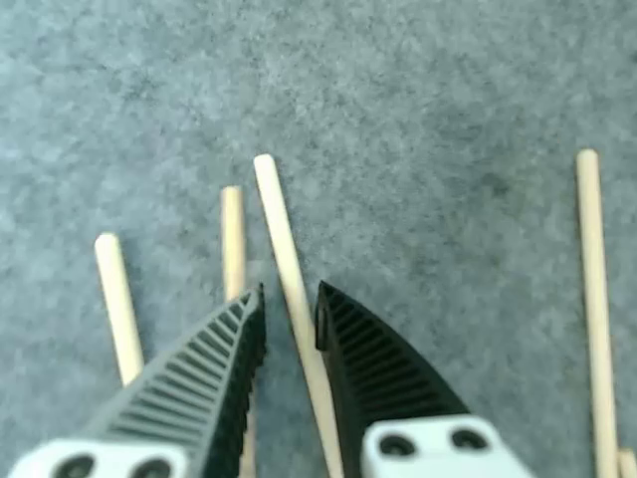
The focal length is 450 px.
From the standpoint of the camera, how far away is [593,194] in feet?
0.540

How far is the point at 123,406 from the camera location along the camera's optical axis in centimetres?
8.5

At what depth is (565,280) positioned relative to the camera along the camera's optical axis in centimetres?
16.5

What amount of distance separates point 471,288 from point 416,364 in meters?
0.072

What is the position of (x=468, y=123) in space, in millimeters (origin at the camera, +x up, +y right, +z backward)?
(42, 54, -161)

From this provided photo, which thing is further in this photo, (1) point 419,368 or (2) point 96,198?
(2) point 96,198

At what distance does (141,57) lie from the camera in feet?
0.460

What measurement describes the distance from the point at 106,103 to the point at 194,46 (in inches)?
1.28

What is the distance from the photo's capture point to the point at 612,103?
0.569 feet

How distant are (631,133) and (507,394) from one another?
0.111 m

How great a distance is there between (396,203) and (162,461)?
10.9 centimetres

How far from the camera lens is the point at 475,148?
0.529 ft

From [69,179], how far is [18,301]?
3.8 centimetres

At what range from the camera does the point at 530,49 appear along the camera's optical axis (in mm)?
167

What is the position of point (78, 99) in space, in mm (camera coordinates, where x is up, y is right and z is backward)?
(43, -72, -136)

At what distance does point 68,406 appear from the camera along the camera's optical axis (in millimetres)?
133

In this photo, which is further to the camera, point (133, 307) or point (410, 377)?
point (133, 307)

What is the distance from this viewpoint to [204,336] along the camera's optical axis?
10.6cm

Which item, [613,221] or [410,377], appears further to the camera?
[613,221]

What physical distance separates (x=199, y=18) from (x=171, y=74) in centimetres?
2.0

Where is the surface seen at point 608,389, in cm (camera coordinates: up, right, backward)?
(-5.3, 10.5, -16.2)
